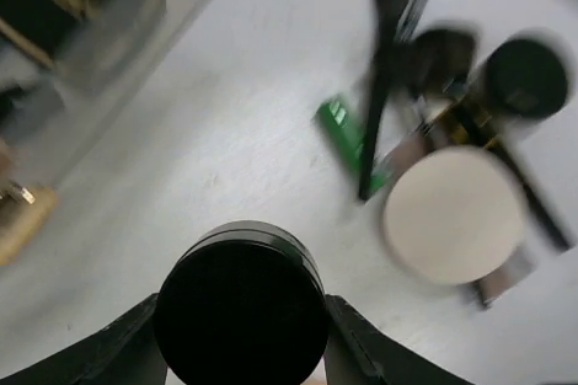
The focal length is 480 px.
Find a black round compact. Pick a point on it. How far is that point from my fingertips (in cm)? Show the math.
Where the fingertips would meet: at (254, 305), depth ≈ 14.9 cm
Black round compact: at (523, 80), depth ≈ 33.1 cm
Forward = object depth - fingertip depth = 33.1 - 14.9 = 18.2 cm
Right of the fingertips ≈ 17.9 cm
Down from the fingertips ≈ -13.6 cm
Total distance = √(forward² + right² + down²) = √(18.2² + 17.9² + (-13.6)²) = 28.9 cm
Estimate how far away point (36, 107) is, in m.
0.21
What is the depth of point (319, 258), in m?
0.33
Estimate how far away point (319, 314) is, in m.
0.12
